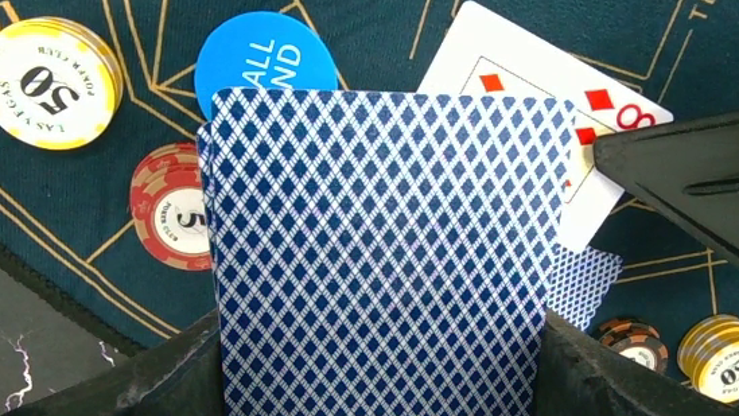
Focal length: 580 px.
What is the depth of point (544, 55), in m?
0.23
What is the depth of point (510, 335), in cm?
11.7
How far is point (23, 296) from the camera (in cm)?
23.3
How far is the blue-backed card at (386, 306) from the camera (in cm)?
11.2
